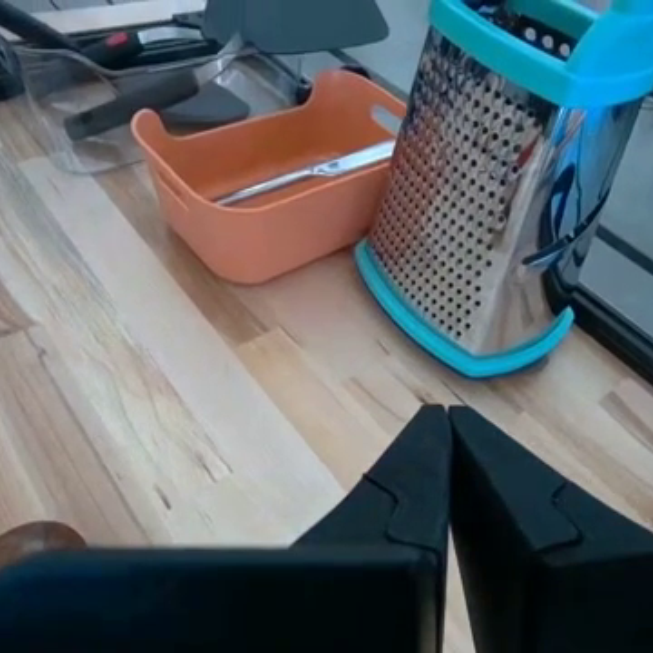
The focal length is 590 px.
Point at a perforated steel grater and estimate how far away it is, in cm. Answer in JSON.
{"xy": [539, 69], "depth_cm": 26.9}
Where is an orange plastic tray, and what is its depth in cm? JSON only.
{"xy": [260, 236], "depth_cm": 38.5}
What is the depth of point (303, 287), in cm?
43.8
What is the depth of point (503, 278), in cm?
34.4
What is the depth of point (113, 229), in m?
0.451
